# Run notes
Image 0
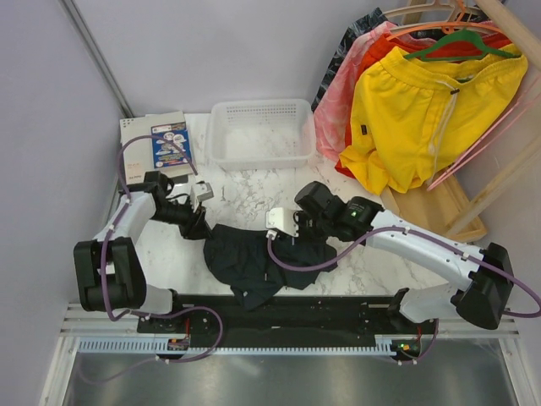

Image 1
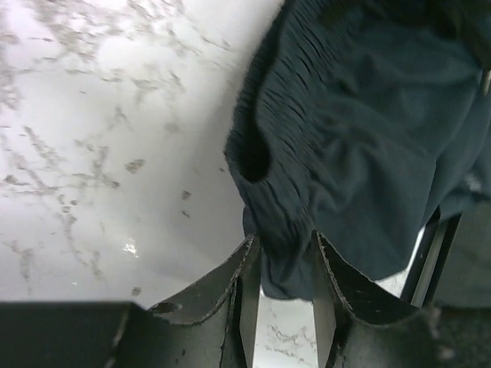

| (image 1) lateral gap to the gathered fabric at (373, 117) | 6.0 cm right |
